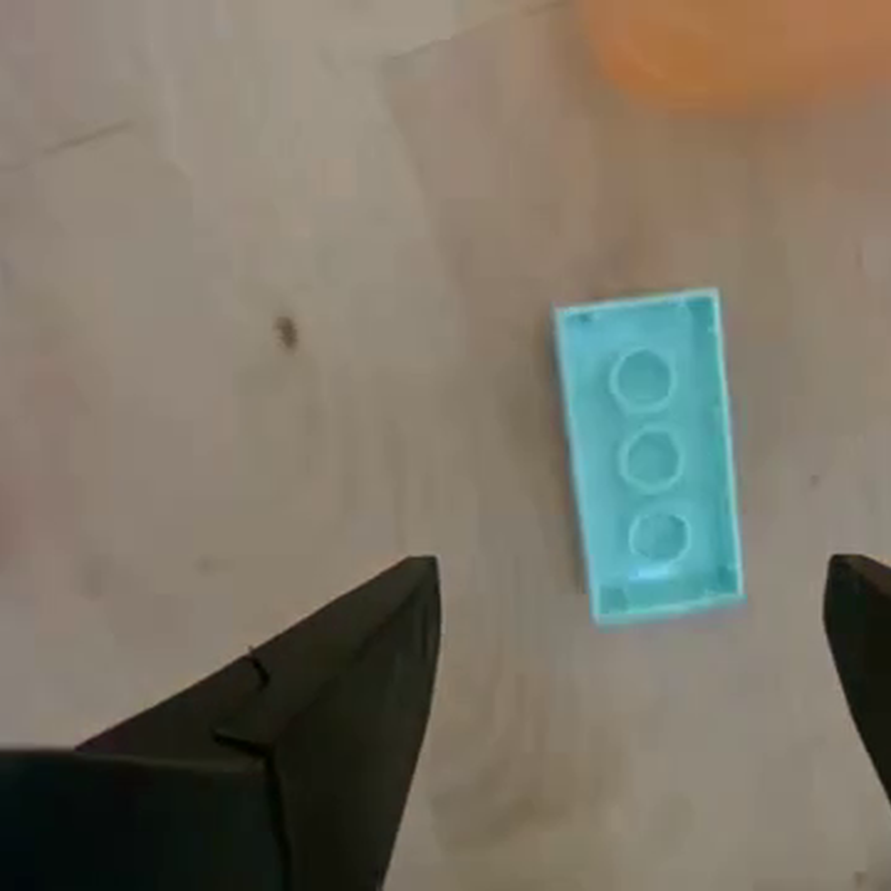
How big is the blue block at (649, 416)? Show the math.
Physical size ~ 6.4 cm
Opposite edges: (635, 300), (673, 615)
Apparent size = sqrt((673 - 635)**2 + (615 - 300)**2) = 317 px
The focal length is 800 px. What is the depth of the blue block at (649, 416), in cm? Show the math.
Depth = focal length * physical size / apparent size = 800 * 6.4 / 317 = 16.2 cm
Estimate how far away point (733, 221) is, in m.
0.161
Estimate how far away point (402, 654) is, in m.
0.086
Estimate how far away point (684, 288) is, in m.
0.163
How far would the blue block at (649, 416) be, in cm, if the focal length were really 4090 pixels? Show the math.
Depth = focal length * physical size / apparent size = 4090 * 6.4 / 317 = 82.6 cm
